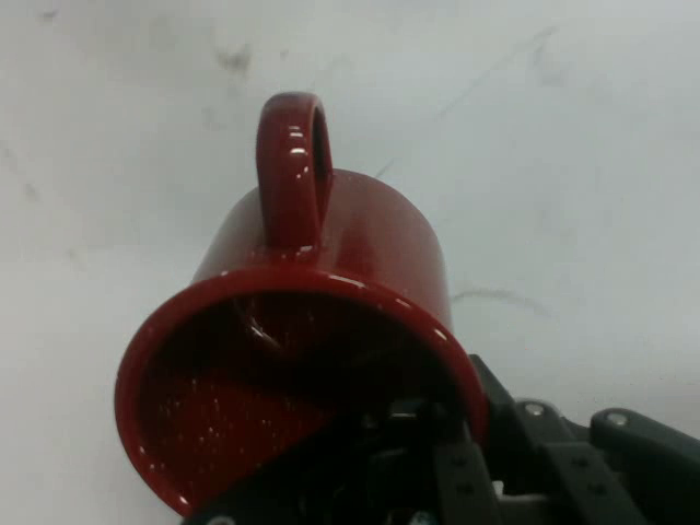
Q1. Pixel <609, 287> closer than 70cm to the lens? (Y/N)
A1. Y

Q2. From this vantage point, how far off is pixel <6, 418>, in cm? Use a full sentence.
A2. Along the camera's viewing axis, pixel <6, 418> is 42cm out.

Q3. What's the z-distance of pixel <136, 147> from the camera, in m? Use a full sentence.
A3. Pixel <136, 147> is at a depth of 0.40m.

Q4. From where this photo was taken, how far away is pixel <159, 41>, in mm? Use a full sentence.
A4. The range from the camera to pixel <159, 41> is 399mm.

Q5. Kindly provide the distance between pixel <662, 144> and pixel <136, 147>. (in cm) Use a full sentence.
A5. A string stretched from pixel <662, 144> to pixel <136, 147> would measure 30cm.

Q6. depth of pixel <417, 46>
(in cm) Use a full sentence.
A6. From the lens, pixel <417, 46> is about 38cm away.

